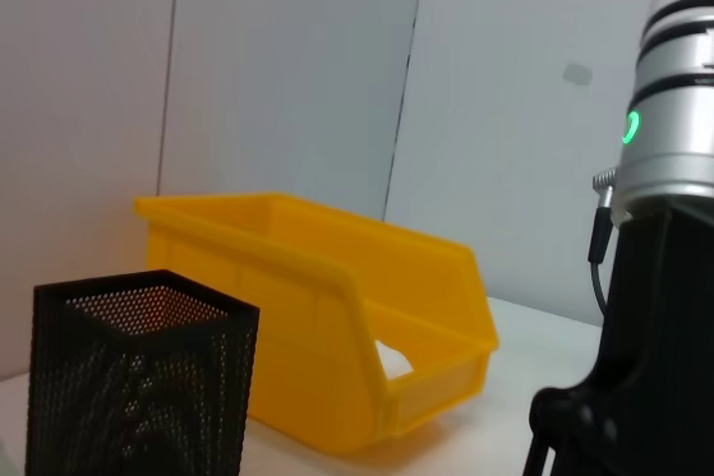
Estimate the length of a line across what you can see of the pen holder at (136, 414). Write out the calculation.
Physical span ≈ 9.7 cm
Edge pixels: (29, 407), (245, 418)
Apparent span = √((245 - 29)² + (418 - 407)²) = 216 px
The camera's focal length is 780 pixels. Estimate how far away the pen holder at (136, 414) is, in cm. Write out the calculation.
Depth = focal length × physical span / apparent span = 780 × 9.7 / 216 = 35.0 cm
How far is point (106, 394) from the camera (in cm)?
32.6
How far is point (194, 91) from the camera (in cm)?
59.7
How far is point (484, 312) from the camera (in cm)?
53.7
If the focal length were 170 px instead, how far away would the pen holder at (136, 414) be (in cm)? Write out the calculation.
Depth = focal length × physical span / apparent span = 170 × 9.7 / 216 = 7.6 cm
